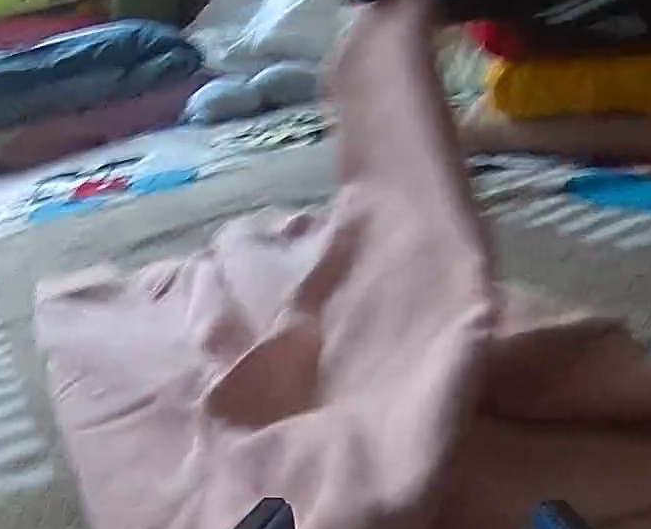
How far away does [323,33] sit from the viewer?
1.392m

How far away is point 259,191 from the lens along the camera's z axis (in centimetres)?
63.2

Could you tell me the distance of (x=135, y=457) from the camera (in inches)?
9.47

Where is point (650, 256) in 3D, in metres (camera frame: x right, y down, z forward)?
(0.168, -0.007, 0.364)

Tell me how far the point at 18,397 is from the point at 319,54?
3.831 feet

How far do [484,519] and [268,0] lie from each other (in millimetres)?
1568

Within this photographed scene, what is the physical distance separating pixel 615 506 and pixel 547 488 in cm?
2.1

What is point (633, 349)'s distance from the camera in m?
0.232

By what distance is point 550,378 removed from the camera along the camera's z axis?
0.770 ft

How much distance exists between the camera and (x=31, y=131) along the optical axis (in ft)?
4.100

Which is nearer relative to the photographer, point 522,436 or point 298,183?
point 522,436

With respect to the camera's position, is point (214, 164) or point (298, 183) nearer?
point (298, 183)

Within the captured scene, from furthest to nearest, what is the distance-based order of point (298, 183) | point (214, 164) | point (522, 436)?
point (214, 164) → point (298, 183) → point (522, 436)

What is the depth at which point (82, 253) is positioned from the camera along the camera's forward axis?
542 millimetres

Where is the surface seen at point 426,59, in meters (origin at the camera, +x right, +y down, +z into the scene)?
(0.033, -0.070, 0.245)

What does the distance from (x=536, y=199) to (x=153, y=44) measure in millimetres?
1096

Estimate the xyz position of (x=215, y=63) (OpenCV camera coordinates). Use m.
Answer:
(-0.221, -0.396, 1.427)

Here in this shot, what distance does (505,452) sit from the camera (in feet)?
0.713

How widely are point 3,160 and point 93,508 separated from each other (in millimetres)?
1129

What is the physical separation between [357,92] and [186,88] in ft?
3.867

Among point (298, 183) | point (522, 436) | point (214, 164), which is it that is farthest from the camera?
point (214, 164)

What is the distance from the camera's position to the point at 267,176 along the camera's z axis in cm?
69.6
